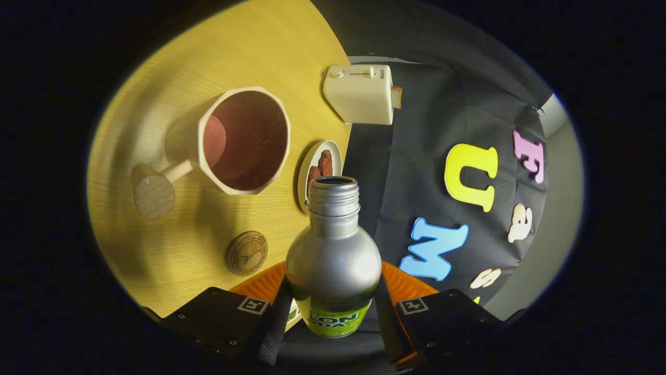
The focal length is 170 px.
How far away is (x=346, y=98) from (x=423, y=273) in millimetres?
833

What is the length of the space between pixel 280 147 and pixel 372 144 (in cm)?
62.4

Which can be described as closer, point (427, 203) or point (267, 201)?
point (267, 201)

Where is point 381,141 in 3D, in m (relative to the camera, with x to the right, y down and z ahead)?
(0.185, -0.258, 0.678)

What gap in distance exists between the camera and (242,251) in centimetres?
21.4

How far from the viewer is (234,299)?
0.063 meters

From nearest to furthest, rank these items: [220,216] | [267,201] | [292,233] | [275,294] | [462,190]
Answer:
1. [275,294]
2. [220,216]
3. [267,201]
4. [292,233]
5. [462,190]

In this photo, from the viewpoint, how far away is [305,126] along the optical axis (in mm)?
350

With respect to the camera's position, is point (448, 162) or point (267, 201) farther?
point (448, 162)

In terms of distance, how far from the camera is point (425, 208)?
64.1 cm

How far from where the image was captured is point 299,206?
37.1 centimetres

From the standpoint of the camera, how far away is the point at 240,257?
21.0 centimetres

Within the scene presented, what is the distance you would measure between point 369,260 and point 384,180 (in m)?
0.619

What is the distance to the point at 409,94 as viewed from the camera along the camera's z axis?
2.081 feet

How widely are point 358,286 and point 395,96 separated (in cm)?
48.0

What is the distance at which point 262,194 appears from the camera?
25.8cm

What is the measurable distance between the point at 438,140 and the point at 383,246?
0.582 meters

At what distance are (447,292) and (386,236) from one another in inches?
25.19

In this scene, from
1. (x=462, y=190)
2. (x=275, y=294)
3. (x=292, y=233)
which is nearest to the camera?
(x=275, y=294)

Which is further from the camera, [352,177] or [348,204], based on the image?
[352,177]

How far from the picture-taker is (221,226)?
0.600ft

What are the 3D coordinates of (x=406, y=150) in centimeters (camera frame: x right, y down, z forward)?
(29.0, -21.0, 65.6)

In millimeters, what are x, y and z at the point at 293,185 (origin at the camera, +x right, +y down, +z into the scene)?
(-91, -22, 339)
